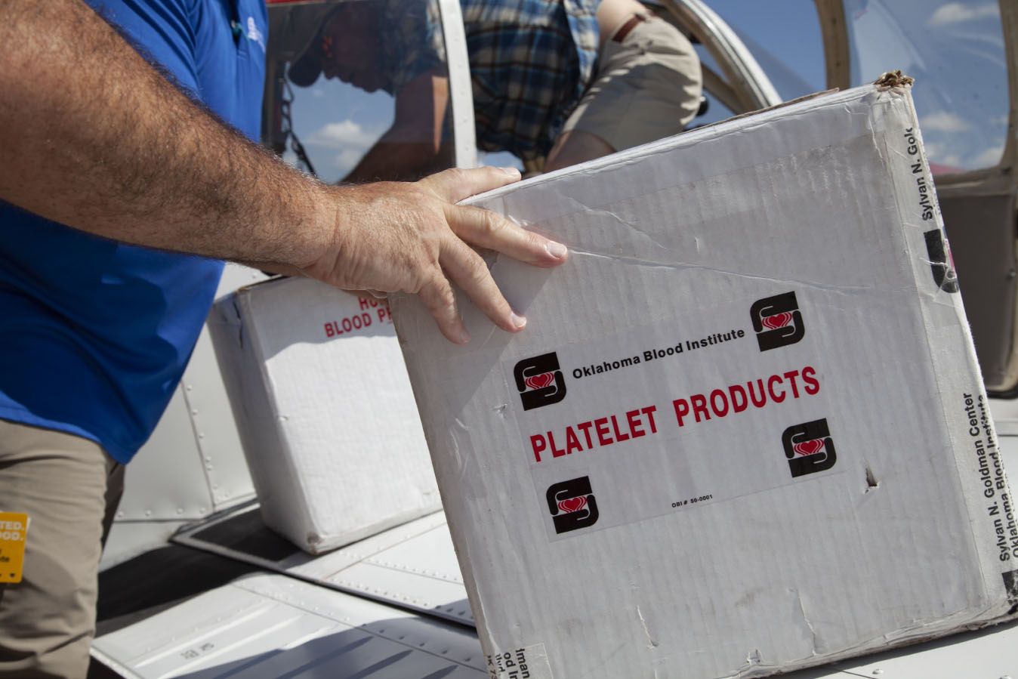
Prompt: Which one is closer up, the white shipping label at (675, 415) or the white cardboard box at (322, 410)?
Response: Should be the white shipping label.

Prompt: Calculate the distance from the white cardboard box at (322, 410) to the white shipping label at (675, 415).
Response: That's roughly 26 inches.

